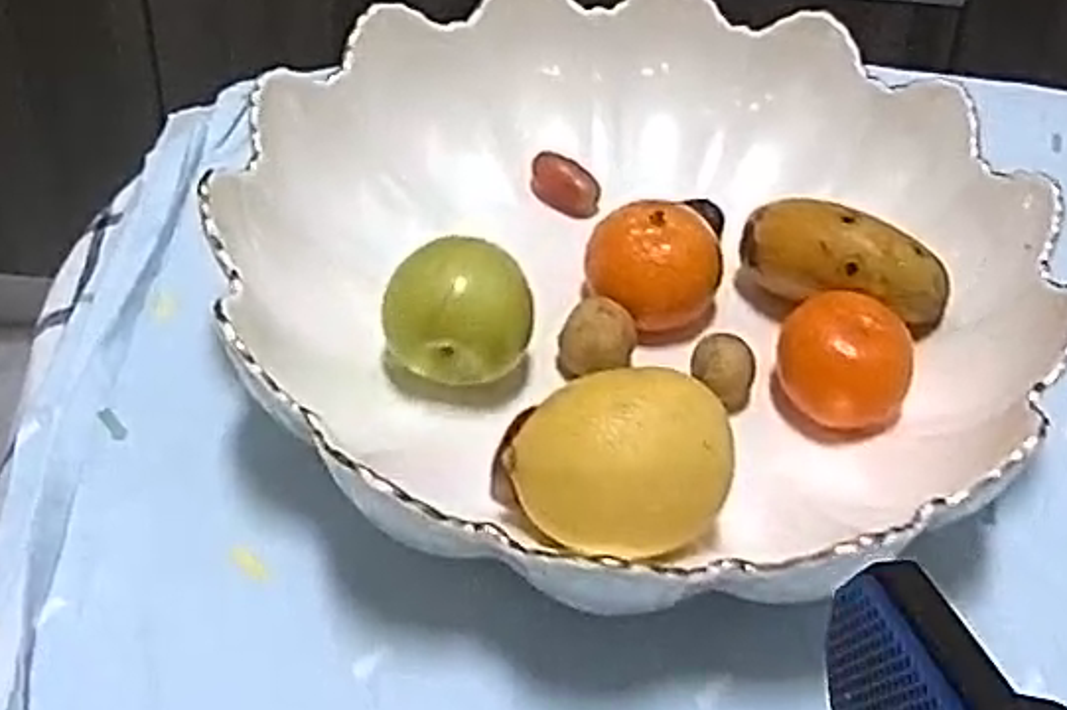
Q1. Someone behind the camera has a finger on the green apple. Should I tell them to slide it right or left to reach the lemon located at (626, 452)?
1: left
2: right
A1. 2

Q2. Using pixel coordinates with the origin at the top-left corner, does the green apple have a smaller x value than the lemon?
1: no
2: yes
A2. 2

